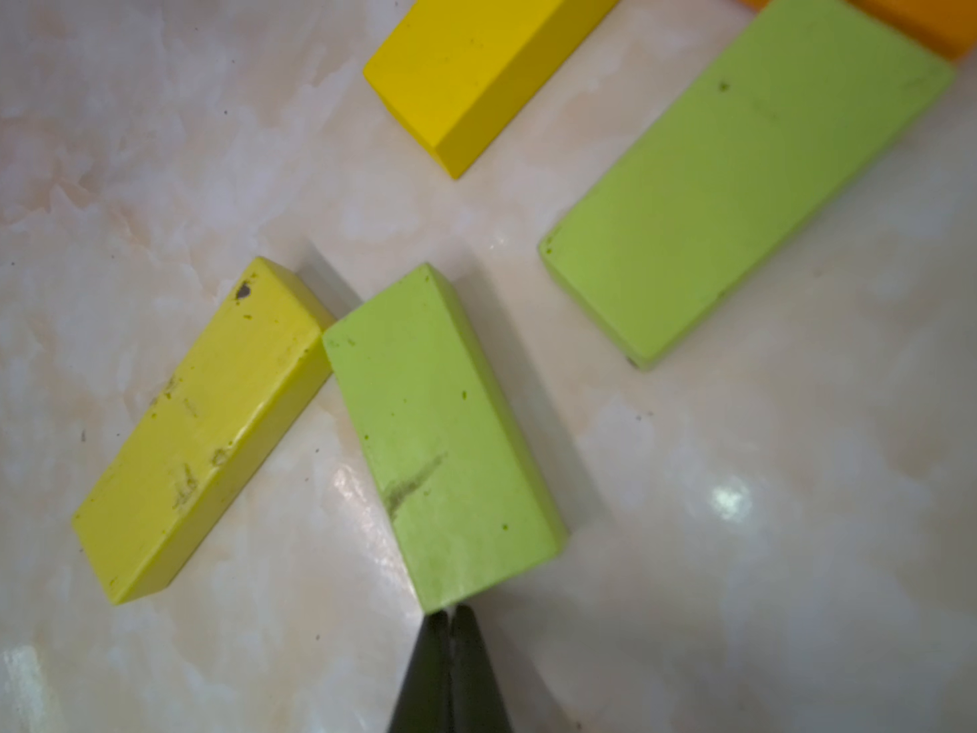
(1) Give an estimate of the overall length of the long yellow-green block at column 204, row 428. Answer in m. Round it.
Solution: That's around 0.09m.
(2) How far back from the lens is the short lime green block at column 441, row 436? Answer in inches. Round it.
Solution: 3in from the camera.
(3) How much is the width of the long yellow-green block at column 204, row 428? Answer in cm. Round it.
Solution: Looks like 3cm.
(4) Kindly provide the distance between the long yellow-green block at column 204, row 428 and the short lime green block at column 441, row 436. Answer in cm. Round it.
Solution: ~6cm
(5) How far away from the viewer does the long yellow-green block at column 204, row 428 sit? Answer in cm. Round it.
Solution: I'd say 11cm.
